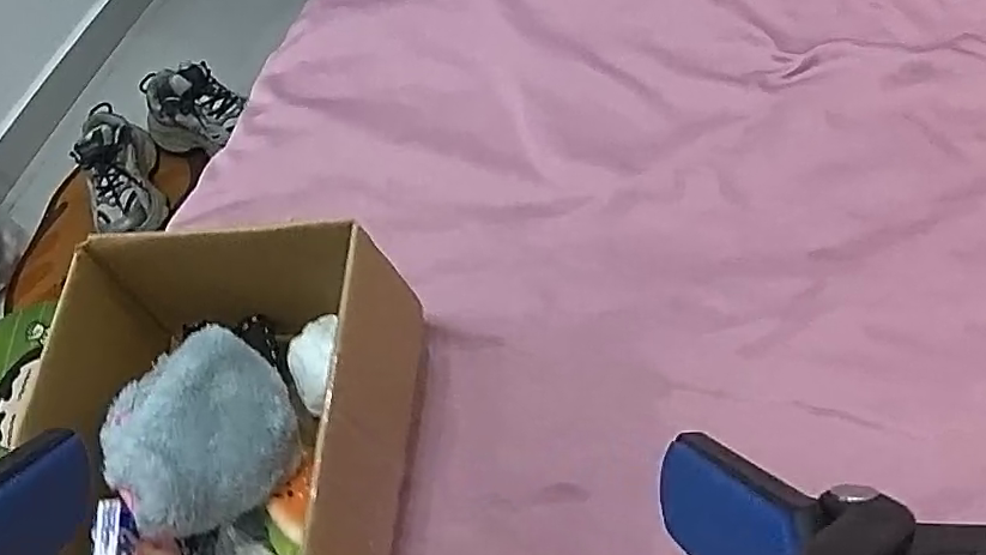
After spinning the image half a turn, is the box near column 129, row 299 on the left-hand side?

no

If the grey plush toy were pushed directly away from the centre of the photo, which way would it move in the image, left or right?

left

